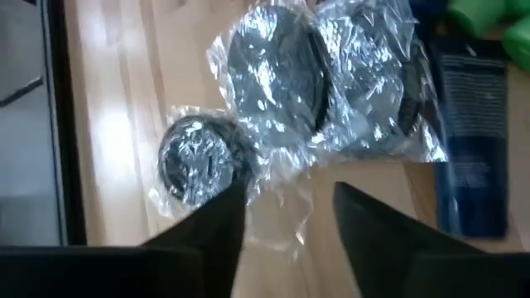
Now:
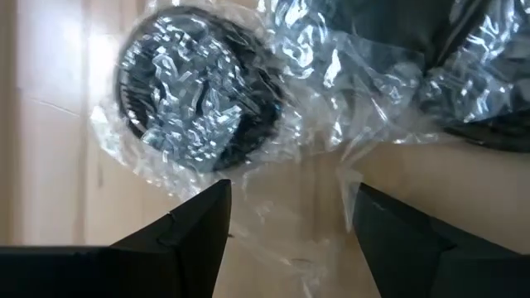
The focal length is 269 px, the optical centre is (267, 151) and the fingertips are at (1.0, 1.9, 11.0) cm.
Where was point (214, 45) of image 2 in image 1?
[209, 135]
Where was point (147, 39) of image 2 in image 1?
[173, 140]
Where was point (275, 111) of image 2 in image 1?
[249, 163]
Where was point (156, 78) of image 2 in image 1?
[182, 161]
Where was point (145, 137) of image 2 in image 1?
[184, 199]
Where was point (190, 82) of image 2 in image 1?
[201, 159]
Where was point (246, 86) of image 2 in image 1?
[231, 154]
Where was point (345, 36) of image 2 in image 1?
[272, 120]
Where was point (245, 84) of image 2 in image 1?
[231, 153]
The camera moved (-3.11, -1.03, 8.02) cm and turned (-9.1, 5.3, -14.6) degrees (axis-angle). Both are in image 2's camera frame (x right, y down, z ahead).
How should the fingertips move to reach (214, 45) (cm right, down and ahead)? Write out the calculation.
Same point in image 1: (209, 135)
Lens distortion: small
With the camera's turn undone = (209, 135) rotated by (9.1, -5.3, 14.6) degrees = (192, 73)
Disparity in y = 73 - 45 = 28 px
Pixels from centre = 73 - 151 = -78 px
Depth = (focal length * move down - pixels from centre * move ahead) / disparity = (269 * (-1.03) - (-78) * 8.02) / 28 = (-277.07 - (-625.56)) / 28 = 348.49 / 28 = 12.4 cm
Right of the camera = (x - centre x) * depth / focal length = (214 - 267) * 12.4 / 269 = -2.4 cm
Down from the camera = (y - centre y) * depth / focal length = (45 - 151) * 12.4 / 269 = -4.9 cm
Offset = (right, down, depth) - fingertips = (-2.4, -4.9, 12.4) - (1.0, 1.9, 11.0) = (-3.4, -6.8, 1.4) cm
Between the fingers? no
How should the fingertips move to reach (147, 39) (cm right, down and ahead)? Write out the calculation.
Same point in image 1: (173, 140)
Lens distortion: small
With the camera's turn undone = (173, 140) rotated by (9.1, -5.3, 14.6) degrees = (153, 67)
Disparity in y = 67 - 39 = 28 px
Pixels from centre = 67 - 151 = -84 px
Depth = (focal length * move down - pixels from centre * move ahead) / disparity = (269 * (-1.03) - (-84) * 8.02) / 28 = (-277.07 - (-673.68)) / 28 = 396.61 / 28 = 14.2 cm
Right of the camera = (x - centre x) * depth / focal length = (147 - 267) * 14.2 / 269 = -6.3 cm
Down from the camera = (y - centre y) * depth / focal length = (39 - 151) * 14.2 / 269 = -5.9 cm
Offset = (right, down, depth) - fingertips = (-6.3, -5.9, 14.2) - (1.0, 1.9, 11.0) = (-7.3, -7.8, 3.2) cm
Between the fingers? no
